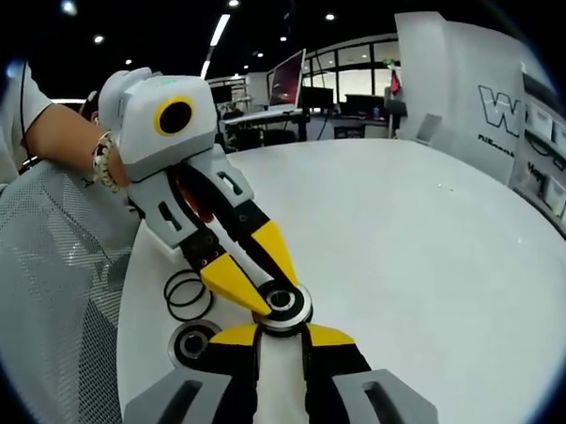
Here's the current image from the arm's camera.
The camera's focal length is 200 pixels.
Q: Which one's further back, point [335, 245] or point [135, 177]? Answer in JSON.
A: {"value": "point [335, 245]"}
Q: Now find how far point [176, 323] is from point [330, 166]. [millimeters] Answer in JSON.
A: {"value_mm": 399}
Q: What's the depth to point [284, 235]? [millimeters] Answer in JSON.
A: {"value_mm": 216}
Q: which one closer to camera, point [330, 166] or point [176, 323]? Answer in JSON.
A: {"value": "point [176, 323]"}
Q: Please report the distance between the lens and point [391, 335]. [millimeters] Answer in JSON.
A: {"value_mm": 107}
